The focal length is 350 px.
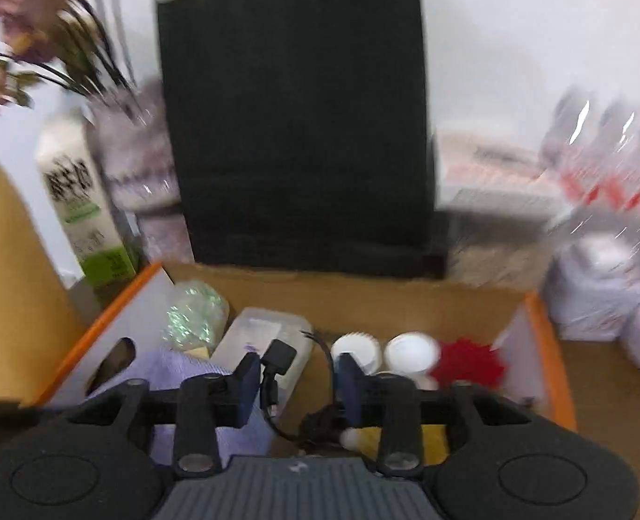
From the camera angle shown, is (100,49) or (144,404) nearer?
(144,404)

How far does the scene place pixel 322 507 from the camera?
0.144 ft

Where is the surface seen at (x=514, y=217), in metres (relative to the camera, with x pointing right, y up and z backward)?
(0.157, 0.035, -0.250)

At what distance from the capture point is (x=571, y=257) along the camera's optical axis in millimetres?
267

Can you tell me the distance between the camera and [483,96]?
307mm

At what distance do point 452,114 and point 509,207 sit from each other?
6.30 inches

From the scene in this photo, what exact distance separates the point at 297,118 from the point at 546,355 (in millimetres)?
255

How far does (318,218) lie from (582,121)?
0.982ft

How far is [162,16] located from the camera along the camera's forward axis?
0.816 feet

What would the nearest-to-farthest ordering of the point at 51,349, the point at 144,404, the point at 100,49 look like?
1. the point at 144,404
2. the point at 51,349
3. the point at 100,49

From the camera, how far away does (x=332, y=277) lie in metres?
0.27

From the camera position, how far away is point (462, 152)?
266 millimetres

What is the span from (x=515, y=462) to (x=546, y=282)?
1.034 feet

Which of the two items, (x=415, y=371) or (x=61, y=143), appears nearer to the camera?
(x=415, y=371)

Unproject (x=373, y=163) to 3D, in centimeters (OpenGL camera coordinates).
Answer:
(4.3, 7.7, -27.2)

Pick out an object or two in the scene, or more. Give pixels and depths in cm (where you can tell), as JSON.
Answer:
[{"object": "black USB cable", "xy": [276, 370]}, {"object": "milk carton", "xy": [81, 205], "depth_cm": 34.8}]

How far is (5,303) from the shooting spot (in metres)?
0.18

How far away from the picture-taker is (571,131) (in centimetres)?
27.7
